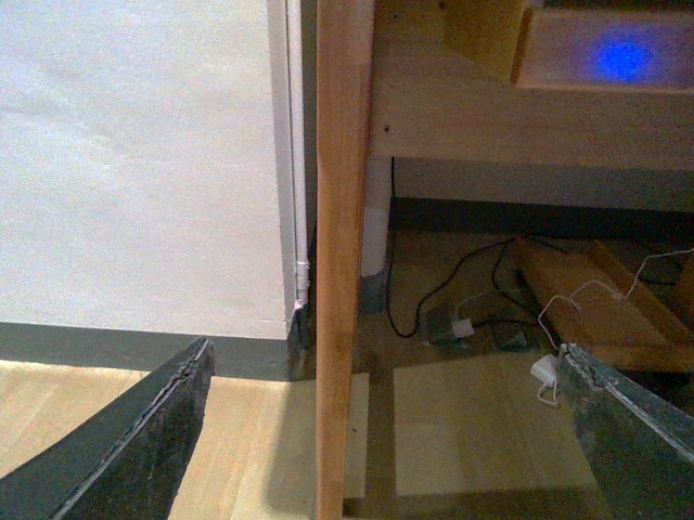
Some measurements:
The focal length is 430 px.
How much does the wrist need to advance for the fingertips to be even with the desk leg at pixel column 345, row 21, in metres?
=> 0.247 m.
